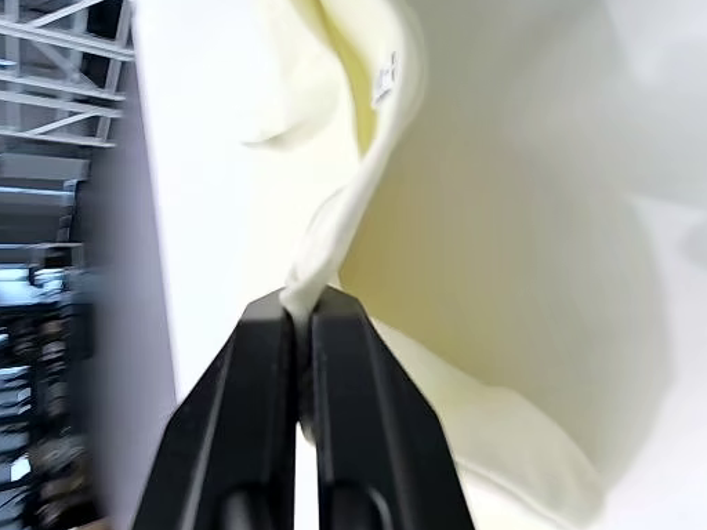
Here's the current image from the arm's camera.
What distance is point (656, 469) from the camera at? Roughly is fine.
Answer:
Estimated at 15 centimeters.
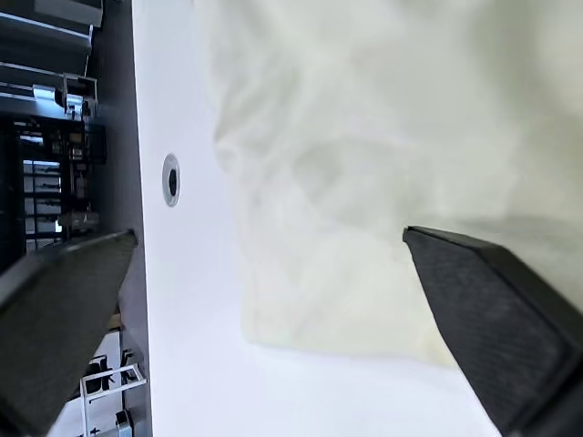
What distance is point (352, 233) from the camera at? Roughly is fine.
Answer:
Estimated at 13 centimeters.
